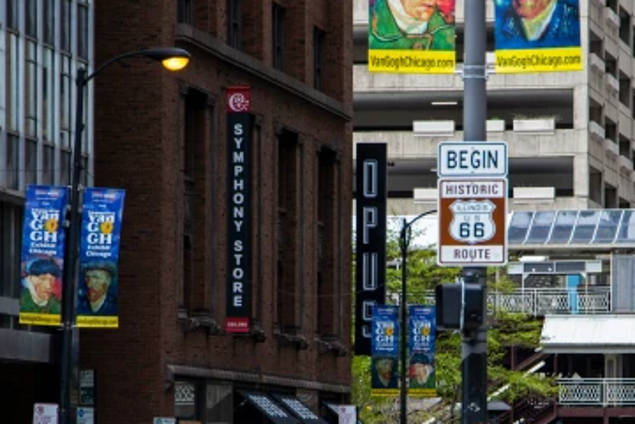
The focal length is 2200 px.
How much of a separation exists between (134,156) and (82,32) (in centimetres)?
310

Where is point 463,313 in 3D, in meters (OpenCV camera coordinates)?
(1.24, 0.86, 18.72)

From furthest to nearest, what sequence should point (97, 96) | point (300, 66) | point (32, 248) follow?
1. point (300, 66)
2. point (97, 96)
3. point (32, 248)

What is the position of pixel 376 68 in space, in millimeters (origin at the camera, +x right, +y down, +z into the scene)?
(558, -1354, 20811)

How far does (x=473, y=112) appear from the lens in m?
19.4

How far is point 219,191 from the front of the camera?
55534 millimetres

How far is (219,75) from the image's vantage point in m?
56.0

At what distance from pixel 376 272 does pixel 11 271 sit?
59.1 ft

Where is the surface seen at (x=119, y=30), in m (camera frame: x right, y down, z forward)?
(-4.68, -4.27, 52.55)

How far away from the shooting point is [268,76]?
58934 millimetres

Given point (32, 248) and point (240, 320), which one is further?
point (240, 320)

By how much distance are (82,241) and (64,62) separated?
32.8 feet

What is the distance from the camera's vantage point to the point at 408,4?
20.1 metres

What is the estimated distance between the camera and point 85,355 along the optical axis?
51525 millimetres

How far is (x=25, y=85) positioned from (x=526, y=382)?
3200 cm

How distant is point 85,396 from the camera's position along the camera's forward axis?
50323 mm

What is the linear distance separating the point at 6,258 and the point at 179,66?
11.3 meters

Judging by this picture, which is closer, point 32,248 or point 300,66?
point 32,248

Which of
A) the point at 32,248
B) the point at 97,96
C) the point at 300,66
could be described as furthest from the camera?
the point at 300,66

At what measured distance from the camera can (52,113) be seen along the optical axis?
5007 centimetres

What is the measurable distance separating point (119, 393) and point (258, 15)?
40.8 feet

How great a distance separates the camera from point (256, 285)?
58361 millimetres
